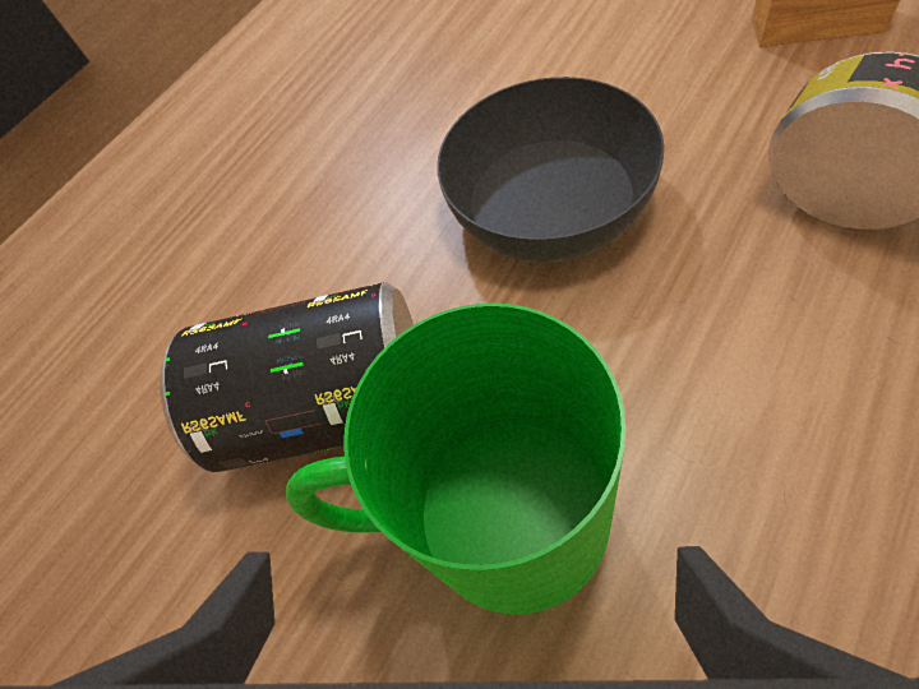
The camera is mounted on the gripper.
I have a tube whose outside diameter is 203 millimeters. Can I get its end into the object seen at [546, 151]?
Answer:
no
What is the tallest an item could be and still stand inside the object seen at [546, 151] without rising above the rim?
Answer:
37 millimeters
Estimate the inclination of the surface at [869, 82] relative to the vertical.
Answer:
74°
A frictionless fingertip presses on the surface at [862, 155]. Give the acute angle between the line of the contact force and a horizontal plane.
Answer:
0°
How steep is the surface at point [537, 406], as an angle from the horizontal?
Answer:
90°
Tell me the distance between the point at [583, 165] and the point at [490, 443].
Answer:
193 millimeters
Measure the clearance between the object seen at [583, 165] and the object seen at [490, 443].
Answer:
88 millimeters
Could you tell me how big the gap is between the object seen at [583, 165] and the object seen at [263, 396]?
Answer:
57 millimeters
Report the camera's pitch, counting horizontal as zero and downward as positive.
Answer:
58°
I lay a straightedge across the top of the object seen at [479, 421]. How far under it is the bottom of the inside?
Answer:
108 millimeters
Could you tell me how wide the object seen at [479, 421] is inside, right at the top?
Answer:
87 millimeters
